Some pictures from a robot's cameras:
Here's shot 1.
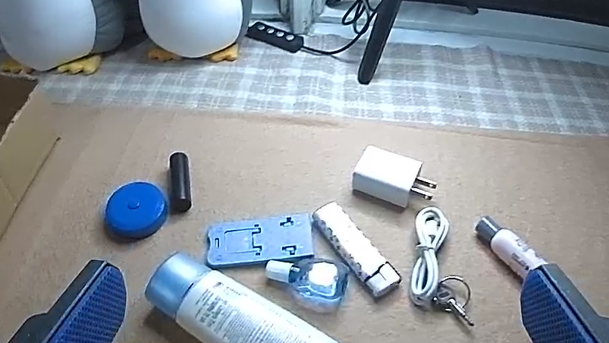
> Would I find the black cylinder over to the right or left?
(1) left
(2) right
(1) left
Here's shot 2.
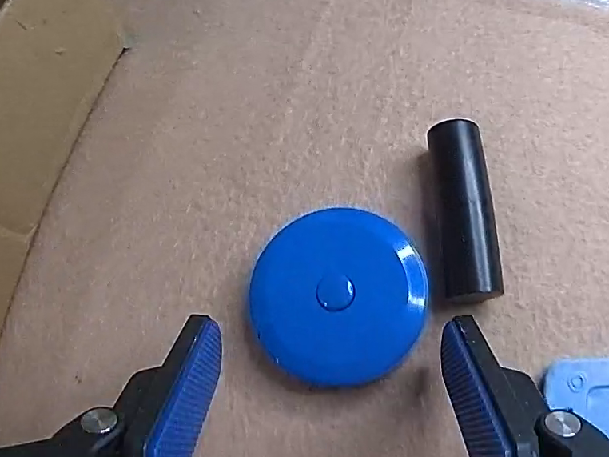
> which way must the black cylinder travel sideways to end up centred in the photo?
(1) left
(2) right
(1) left
